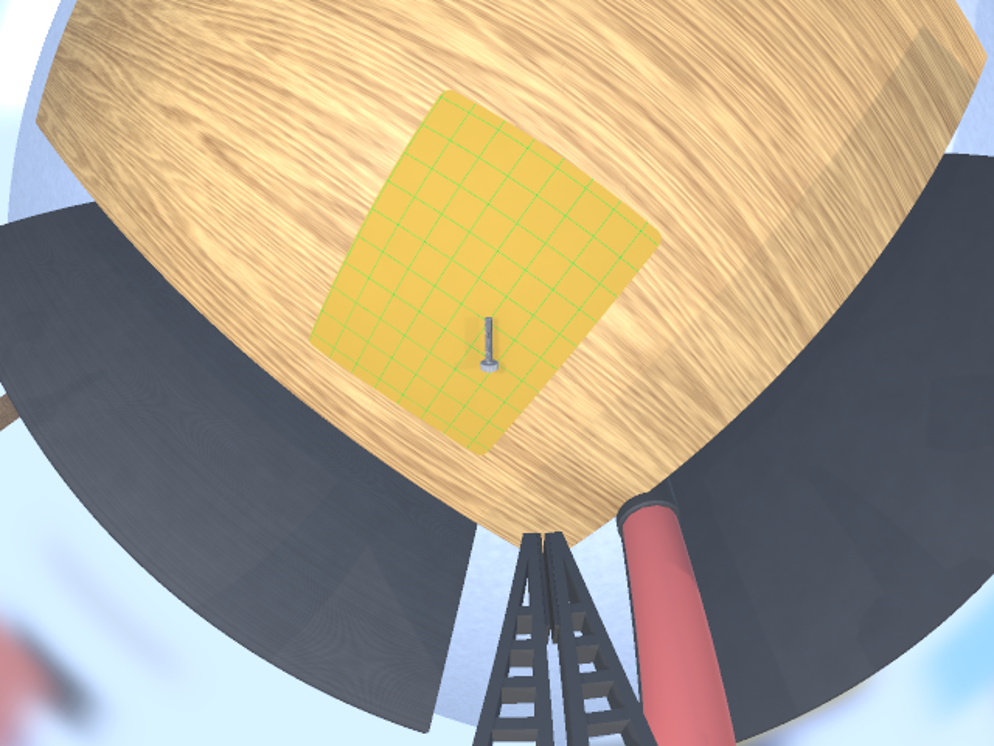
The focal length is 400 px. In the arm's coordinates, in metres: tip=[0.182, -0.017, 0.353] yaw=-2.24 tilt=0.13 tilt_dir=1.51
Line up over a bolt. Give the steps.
Bolt: at (488, 348)
Going straight down, the gripper lands at: (548, 295)
Error right in the image ≈ -0.061 m
Error up in the image ≈ -0.056 m
Image right, in the arm's axes = (cos(yaw), sin(yaw)) = (cos(-2.24), sin(-2.24)) = (-0.620, -0.784)
Image up, in the arm's axes = (-sin(yaw), cos(yaw)) = (0.784, -0.620)
Move = error right * image right + error up * image up = -0.061 * (-0.620, -0.784) + (-0.056) * (0.784, -0.620) = (-0.006, 0.083) m
Goal = tip + move = (0.182, -0.017) + (-0.006, 0.083) = (0.176, 0.066) m
Distance to move = sqrt((-0.006)^2 + 0.083^2) = 0.083 m
Lined up before moving (within 0.02 m)? 0.083 >= 0.02, so no
